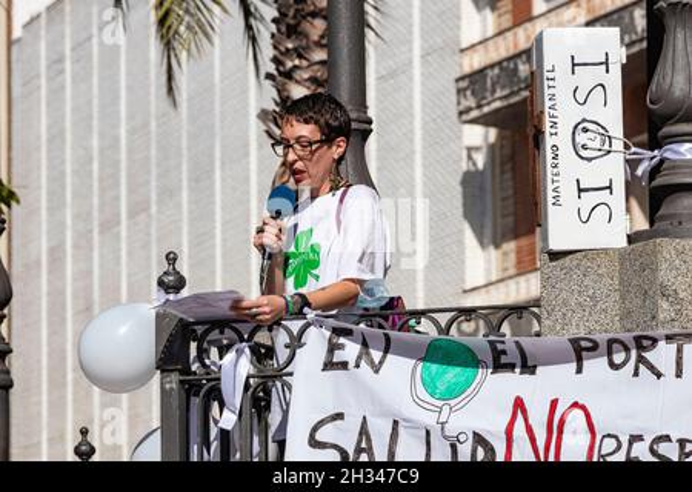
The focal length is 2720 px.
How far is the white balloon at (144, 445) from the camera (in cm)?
1405.5
